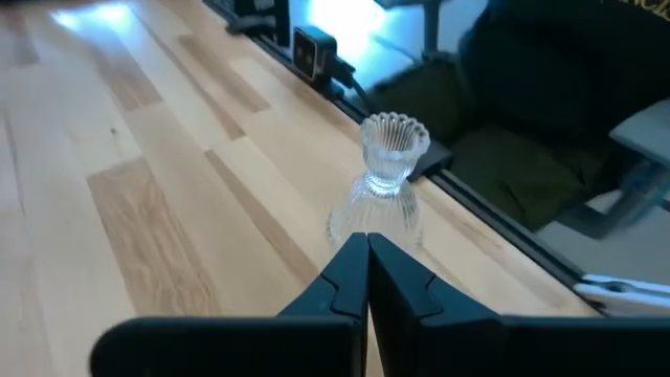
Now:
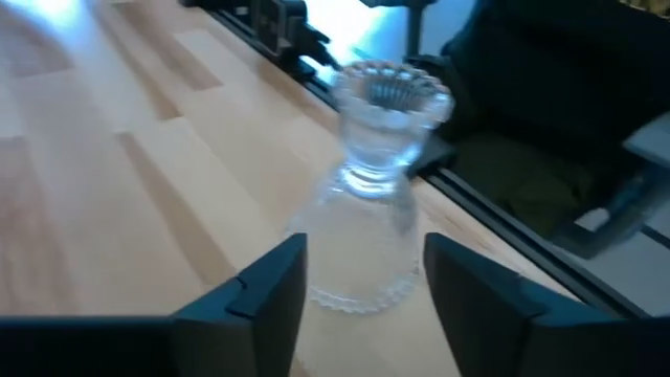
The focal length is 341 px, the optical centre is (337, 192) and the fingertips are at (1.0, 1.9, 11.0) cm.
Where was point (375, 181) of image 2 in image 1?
[387, 187]
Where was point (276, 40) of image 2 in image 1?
[312, 69]
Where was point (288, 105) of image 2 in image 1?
[323, 122]
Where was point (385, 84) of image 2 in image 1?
[390, 131]
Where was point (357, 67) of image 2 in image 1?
[374, 119]
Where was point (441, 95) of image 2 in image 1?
[425, 137]
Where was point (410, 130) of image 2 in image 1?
[406, 160]
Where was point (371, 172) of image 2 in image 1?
[384, 182]
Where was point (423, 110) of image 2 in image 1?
[413, 148]
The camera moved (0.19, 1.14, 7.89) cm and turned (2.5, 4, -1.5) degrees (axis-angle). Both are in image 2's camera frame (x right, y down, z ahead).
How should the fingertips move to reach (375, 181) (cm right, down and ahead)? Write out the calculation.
Same point in image 1: (387, 187)
Lens distortion: small
Corrected for the turn = (387, 187) rotated by (-2.5, -4, 1.5) degrees = (363, 203)
Shift in y = 203 - 181 = 22 px
Pixels from centre = 203 - 192 = 11 px
Depth = (focal length * move down - pixels from centre * move ahead) / shift = (341 * 1.14 - 11 * 7.89) / 22 = (388.74 - 86.79) / 22 = 301.95 / 22 = 13.7 cm
Right of the camera = (x - centre x) * depth / focal length = (375 - 337) * 13.7 / 341 = 1.5 cm
Down from the camera = (y - centre y) * depth / focal length = (181 - 192) * 13.7 / 341 = -0.4 cm
Offset = (right, down, depth) - fingertips = (1.5, -0.4, 13.7) - (1.0, 1.9, 11.0) = (0.5, -2.3, 2.7) cm
Between the fingers? no
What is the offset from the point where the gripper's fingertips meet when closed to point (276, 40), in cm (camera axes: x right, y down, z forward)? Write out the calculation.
Same point in image 1: (312, 69)
Lens distortion: small
Corrected for the turn = (312, 69) rotated by (-2.5, -4, 1.5) degrees = (291, 84)
Shift in y = 84 - 40 = 44 px
Pixels from centre = 84 - 192 = -108 px
Depth = (focal length * move down - pixels from centre * move ahead) / shift = (341 * 1.14 - (-108) * 7.89) / 44 = (388.74 - (-852.12)) / 44 = 1240.86 / 44 = 28.2 cm
Right of the camera = (x - centre x) * depth / focal length = (276 - 337) * 28.2 / 341 = -5.0 cm
Down from the camera = (y - centre y) * depth / focal length = (40 - 192) * 28.2 / 341 = -12.6 cm
Offset = (right, down, depth) - fingertips = (-5.0, -12.6, 28.2) - (1.0, 1.9, 11.0) = (-6.0, -14.5, 17.2) cm
Between the fingers? no
